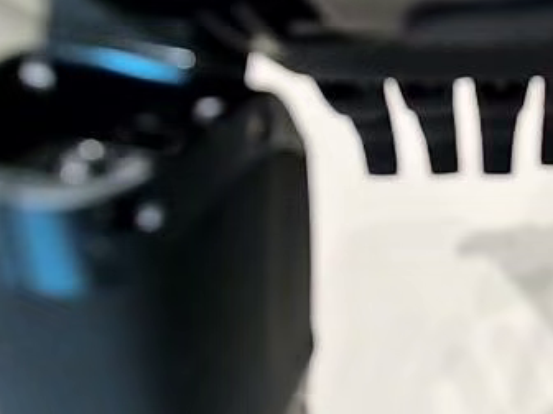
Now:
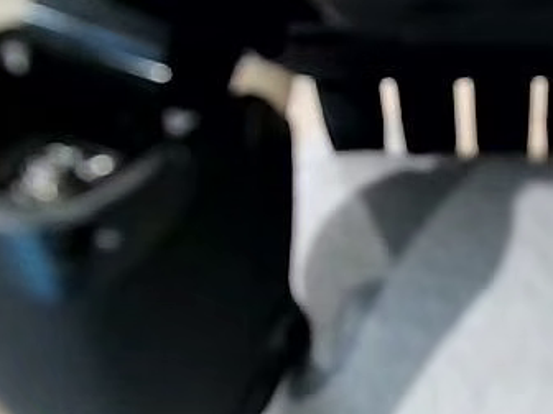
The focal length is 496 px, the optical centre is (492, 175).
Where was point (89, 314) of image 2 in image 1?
on the gripper
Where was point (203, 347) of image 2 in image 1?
on the gripper
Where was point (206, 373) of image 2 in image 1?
on the gripper
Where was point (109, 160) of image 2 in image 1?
moved
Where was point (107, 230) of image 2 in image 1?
on the gripper
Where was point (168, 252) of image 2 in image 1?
on the gripper
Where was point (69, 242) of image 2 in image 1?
on the gripper
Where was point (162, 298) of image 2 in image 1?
on the gripper
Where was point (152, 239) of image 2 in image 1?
on the gripper
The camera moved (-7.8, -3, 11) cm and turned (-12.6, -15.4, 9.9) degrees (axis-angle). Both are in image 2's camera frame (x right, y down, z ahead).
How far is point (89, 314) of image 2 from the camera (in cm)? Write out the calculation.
In image 1: it moves with the camera, so can't triangulate
Depth ~ 6.6 cm
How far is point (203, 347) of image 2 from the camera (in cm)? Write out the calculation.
In image 1: it moves with the camera, so can't triangulate
Depth ~ 8.0 cm
